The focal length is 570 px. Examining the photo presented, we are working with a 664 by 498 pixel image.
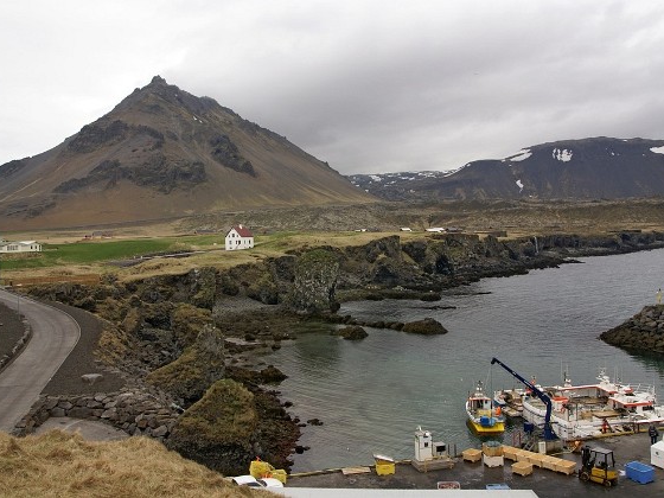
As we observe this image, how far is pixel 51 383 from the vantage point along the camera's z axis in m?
31.9

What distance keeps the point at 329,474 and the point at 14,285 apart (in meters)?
53.6

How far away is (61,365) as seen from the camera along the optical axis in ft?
115

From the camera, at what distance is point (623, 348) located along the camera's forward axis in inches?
2385

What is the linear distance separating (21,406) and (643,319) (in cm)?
6162

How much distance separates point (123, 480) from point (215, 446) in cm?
1270

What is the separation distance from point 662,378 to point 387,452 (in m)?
30.1

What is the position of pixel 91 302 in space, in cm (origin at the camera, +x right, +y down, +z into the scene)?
(-2376, 535, 5649)

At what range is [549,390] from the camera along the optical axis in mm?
43047

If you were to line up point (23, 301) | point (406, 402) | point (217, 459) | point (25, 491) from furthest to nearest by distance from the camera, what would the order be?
point (23, 301)
point (406, 402)
point (217, 459)
point (25, 491)

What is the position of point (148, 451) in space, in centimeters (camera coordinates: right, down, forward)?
(-676, 746, 2109)

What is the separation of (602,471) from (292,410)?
2323 centimetres

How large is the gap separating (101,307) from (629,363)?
2015 inches

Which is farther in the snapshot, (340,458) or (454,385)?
(454,385)

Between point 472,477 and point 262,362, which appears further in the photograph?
point 262,362

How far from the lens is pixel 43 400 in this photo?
29377 mm

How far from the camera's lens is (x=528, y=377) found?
5012cm

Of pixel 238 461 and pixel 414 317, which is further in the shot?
pixel 414 317

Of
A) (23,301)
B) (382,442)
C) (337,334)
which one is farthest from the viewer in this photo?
(337,334)

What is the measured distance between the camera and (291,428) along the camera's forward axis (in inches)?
1491

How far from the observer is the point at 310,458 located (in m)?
33.5

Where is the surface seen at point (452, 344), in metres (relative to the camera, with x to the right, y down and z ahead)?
(13.09, 10.40, 62.60)

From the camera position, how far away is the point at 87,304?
56.0 metres
